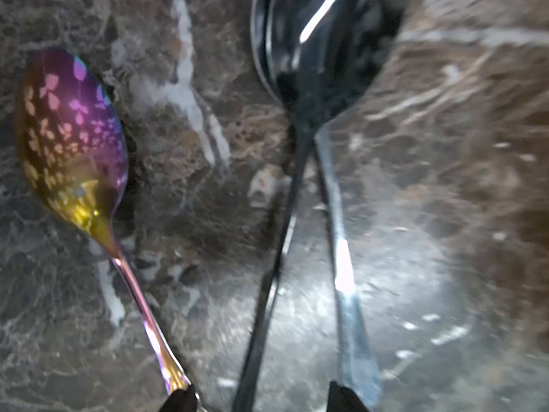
Operator: If I tell a helper to swap the rainbow-tinted spoon at (70, 142) with the silver spoon at (344, 279), in which direction would they carry the rainbow-tinted spoon at (70, 142) across the image, left or right? Format: JSON
Robot: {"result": "right"}
Operator: If the items were listed from top to bottom as they appear in the image, would the black spoon at (322, 49) come before the silver spoon at (344, 279)? Format: JSON
Robot: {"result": "yes"}
Operator: Treating the image as a 2D array with row 0 at the bottom, is the silver spoon at (344, 279) in a higher-numbered row than the black spoon at (322, 49)? Format: JSON
Robot: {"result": "no"}
Operator: From the camera's view, to which side is the gripper displaced from the rainbow-tinted spoon at (70, 142), left or right? Format: JSON
Robot: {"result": "right"}
Operator: To stretch a string straight from the camera to one object, which needs the longer string, the black spoon at (322, 49) or the silver spoon at (344, 279)? Format: JSON
Robot: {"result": "the silver spoon"}
